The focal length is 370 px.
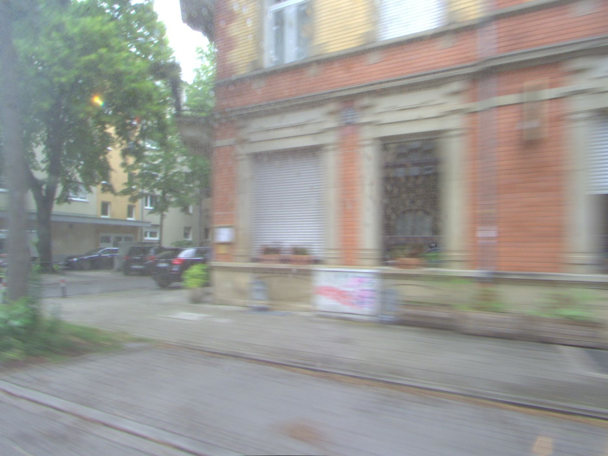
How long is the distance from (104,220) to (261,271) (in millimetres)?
24617

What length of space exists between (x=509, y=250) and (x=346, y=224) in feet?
9.20

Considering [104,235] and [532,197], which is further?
[104,235]

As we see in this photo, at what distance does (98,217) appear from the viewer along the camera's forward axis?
2752 cm

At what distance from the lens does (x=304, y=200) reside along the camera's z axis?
8083 millimetres

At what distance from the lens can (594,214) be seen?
19.1 feet

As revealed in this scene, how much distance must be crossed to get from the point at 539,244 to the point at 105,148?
18767 millimetres

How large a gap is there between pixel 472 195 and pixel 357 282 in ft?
8.05

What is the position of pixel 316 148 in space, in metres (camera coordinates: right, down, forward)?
(0.25, -1.63, 8.02)

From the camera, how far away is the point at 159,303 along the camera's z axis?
8.77 meters

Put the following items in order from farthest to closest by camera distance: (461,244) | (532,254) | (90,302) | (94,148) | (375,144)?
(94,148) → (90,302) → (375,144) → (461,244) → (532,254)

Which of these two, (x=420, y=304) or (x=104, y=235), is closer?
(x=420, y=304)

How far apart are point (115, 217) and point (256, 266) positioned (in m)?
26.8

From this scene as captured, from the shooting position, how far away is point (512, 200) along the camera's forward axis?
6.28 meters

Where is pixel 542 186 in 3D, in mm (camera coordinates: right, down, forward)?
(3738, -625, 6120)

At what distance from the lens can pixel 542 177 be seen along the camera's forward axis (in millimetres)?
6105

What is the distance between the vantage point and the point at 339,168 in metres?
7.55

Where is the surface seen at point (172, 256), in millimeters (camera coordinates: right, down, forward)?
(-4680, 966, 12953)

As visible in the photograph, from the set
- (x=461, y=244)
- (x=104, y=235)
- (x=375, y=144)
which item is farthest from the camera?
(x=104, y=235)

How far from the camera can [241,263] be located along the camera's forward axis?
833 cm

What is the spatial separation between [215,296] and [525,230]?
631 cm

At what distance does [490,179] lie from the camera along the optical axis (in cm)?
643

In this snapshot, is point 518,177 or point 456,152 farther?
point 456,152
